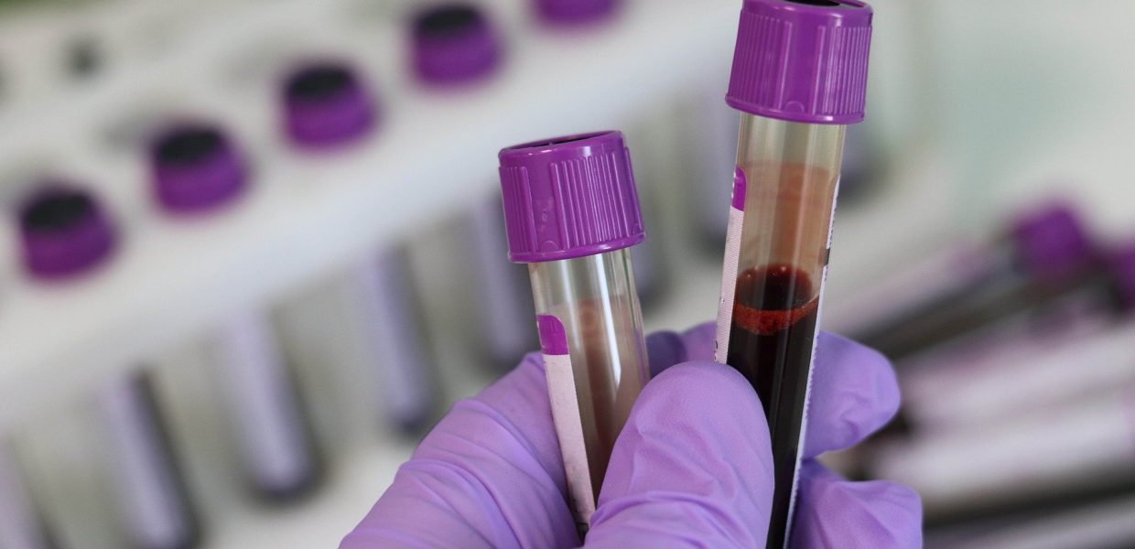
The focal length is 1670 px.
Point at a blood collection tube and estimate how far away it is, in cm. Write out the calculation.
Position in the image: (579, 288)
Edge pixels: (566, 138), (586, 526)
Size in pixels = √((586 − 566)² + (526 − 138)²) = 389 px
Real size ≈ 4.7 cm
Distance = focal length × real size / size in pixels = 1670 × 4.7 / 389 = 20.2 cm
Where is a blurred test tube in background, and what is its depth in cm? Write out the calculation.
Position in the image: (244, 336)
Edge pixels: (183, 122), (292, 496)
Size in pixels = √((292 − 183)² + (496 − 122)²) = 390 px
Real size ≈ 6.9 cm
Distance = focal length × real size / size in pixels = 1670 × 6.9 / 390 = 29.5 cm
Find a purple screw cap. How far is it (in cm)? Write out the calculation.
Position in the image: (570, 198)
Edge pixels: (504, 209), (633, 186)
Size in pixels = √((633 − 504)² + (209 − 186)²) = 131 px
Real size ≈ 1.5 cm
Distance = focal length × real size / size in pixels = 1670 × 1.5 / 131 = 19.1 cm
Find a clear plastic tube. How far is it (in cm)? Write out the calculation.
Position in the image: (590, 360)
Edge pixels: (588, 521), (590, 255)
Size in pixels = √((590 − 588)² + (521 − 255)²) = 266 px
Real size ≈ 3.3 cm
Distance = focal length × real size / size in pixels = 1670 × 3.3 / 266 = 20.7 cm
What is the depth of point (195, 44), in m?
0.311
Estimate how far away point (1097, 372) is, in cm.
31.0
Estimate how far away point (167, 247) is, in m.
0.272
